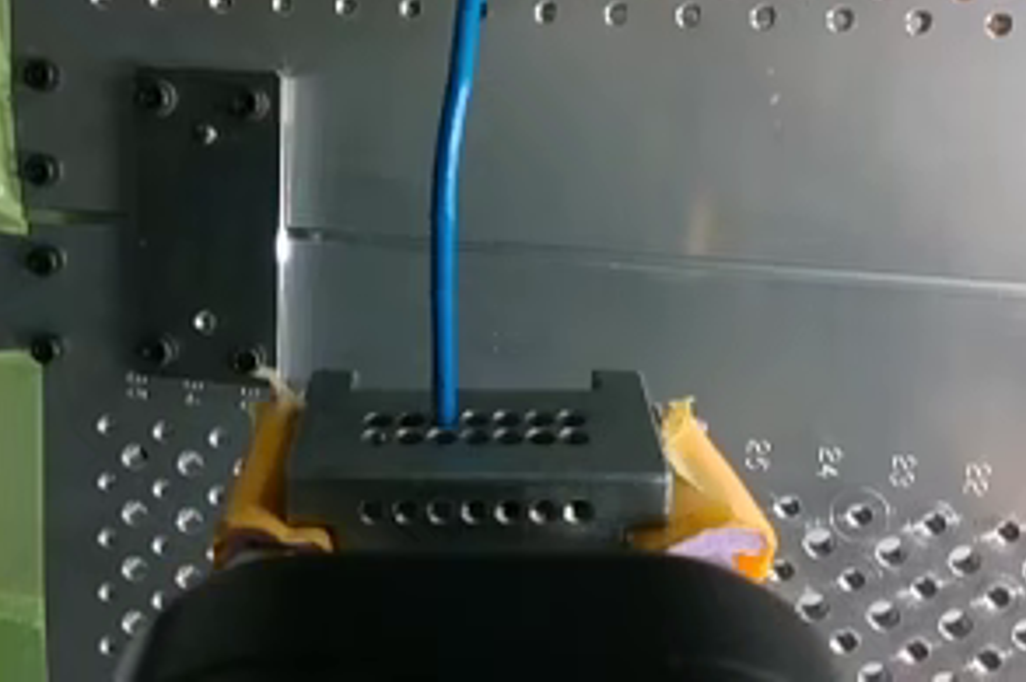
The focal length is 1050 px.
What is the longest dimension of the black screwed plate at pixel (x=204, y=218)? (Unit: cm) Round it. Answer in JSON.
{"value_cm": 10}

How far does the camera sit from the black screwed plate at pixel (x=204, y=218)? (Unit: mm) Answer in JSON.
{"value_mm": 331}

